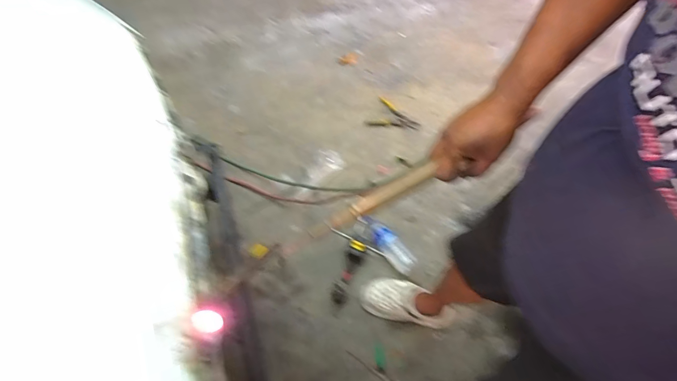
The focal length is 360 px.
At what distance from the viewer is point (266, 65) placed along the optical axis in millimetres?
1841

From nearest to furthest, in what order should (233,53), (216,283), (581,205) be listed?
(581,205)
(216,283)
(233,53)

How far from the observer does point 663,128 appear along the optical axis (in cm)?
22.7

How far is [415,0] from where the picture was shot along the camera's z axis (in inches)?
78.30

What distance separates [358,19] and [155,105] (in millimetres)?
1344

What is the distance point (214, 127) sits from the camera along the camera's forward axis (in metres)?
1.594

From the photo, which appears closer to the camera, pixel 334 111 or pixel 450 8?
pixel 334 111

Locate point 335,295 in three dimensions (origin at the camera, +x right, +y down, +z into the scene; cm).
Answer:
(-1.1, 35.3, 120.2)

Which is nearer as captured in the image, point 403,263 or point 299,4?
point 403,263

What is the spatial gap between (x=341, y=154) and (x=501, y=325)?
0.867 m

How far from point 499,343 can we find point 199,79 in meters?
1.686

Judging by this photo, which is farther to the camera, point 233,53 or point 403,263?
point 233,53

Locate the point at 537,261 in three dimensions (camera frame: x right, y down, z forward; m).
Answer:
(0.251, 0.089, 0.450)

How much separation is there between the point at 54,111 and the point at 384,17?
160.4cm

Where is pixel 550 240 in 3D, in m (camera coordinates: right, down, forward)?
(0.267, 0.063, 0.450)

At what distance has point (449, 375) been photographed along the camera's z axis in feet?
3.758

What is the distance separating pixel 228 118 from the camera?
1630 mm

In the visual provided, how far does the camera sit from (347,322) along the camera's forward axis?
124.3 cm

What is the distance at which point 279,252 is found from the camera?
4.378 ft

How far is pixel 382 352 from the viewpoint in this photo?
120.2 cm

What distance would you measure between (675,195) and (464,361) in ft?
3.638

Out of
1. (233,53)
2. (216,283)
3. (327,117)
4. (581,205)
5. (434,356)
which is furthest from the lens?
(233,53)

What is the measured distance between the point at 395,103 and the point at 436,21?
0.666 meters
